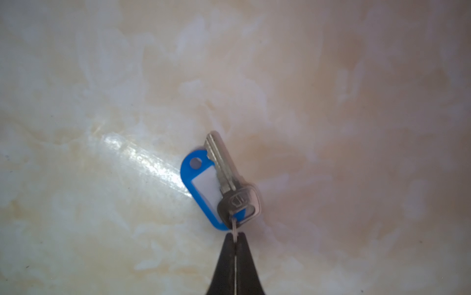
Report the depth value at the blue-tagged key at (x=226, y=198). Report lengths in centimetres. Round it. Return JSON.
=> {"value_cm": 9}
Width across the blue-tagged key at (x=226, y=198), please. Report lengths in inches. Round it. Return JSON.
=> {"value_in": 1}
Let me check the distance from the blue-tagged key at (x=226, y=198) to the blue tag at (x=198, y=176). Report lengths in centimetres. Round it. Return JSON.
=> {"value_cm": 2}
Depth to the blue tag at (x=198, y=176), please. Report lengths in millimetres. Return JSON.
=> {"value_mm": 92}
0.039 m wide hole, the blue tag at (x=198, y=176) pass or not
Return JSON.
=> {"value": true}
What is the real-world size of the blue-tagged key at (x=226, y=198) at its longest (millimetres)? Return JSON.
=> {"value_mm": 49}
